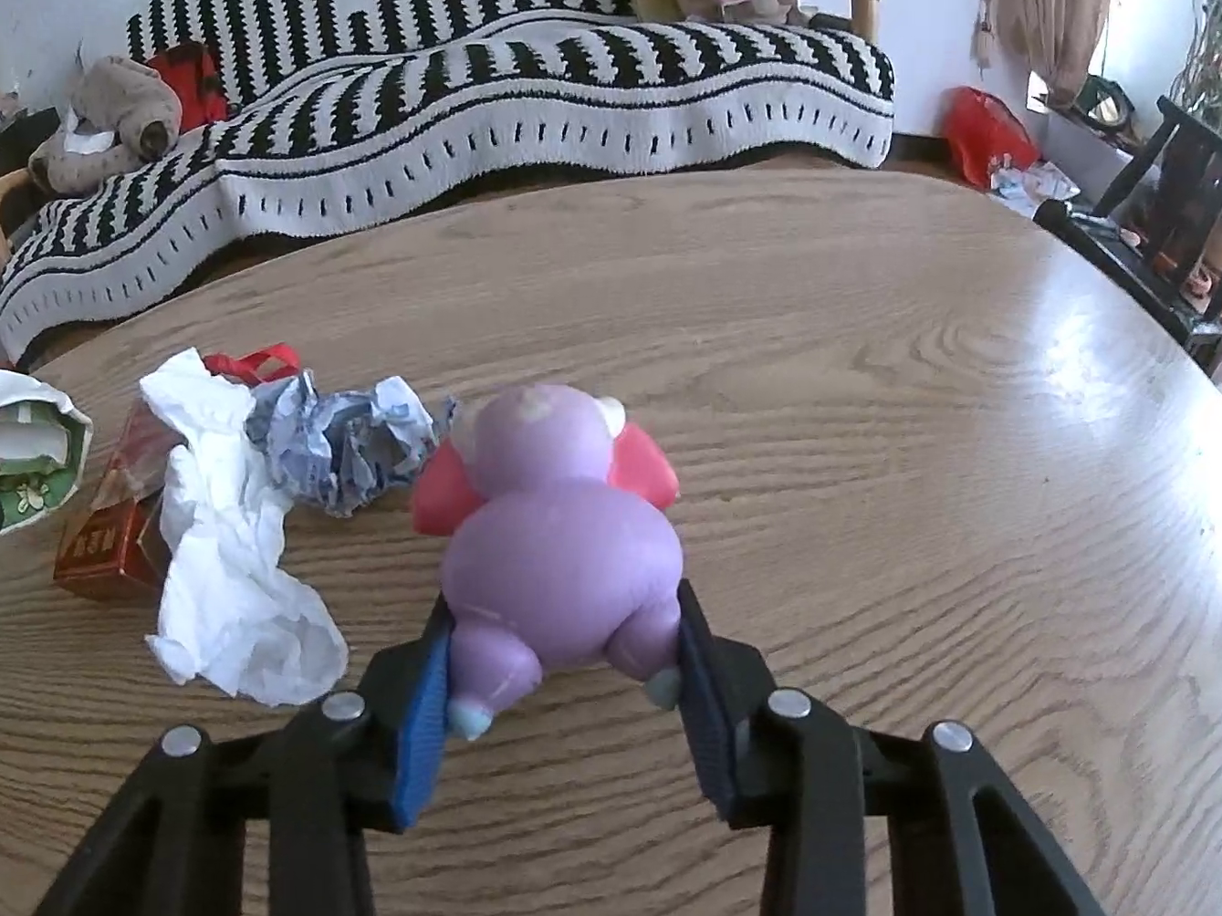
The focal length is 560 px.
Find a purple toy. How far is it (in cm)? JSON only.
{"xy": [566, 571], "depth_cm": 9.6}
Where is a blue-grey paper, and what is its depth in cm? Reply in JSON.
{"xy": [333, 452], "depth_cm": 15.1}
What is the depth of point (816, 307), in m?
0.22
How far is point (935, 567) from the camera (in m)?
0.14
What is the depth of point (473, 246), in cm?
28.1
